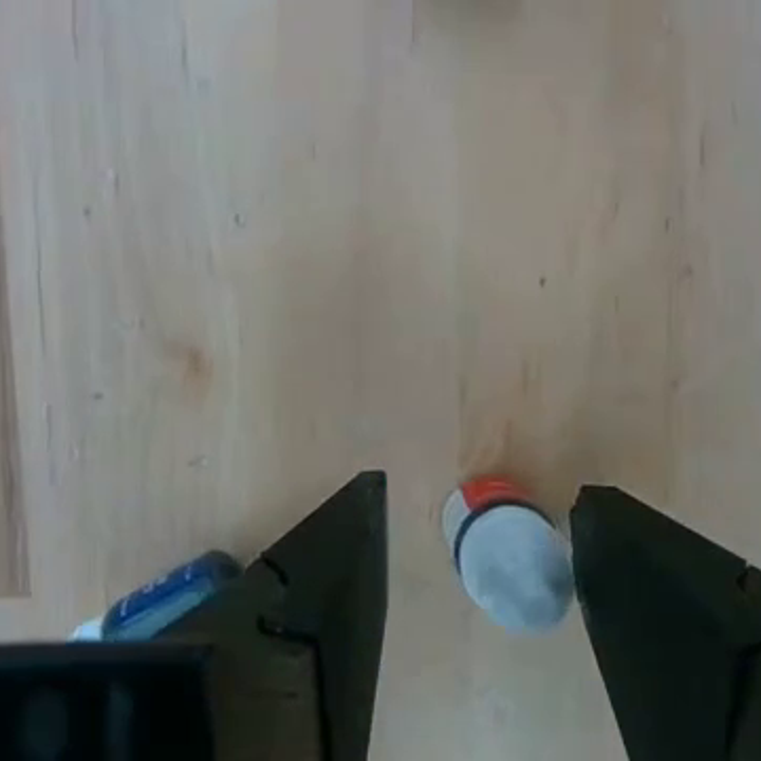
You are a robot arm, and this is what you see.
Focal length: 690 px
How much do the fingers need to go left or right to get in line with the red cap @ x=504, y=554, in m?
Answer:
right by 0.002
In the gripper's frame, what's the up/down move from the current aim to the red cap @ x=504, y=554, in m?
Answer:
down by 0.005
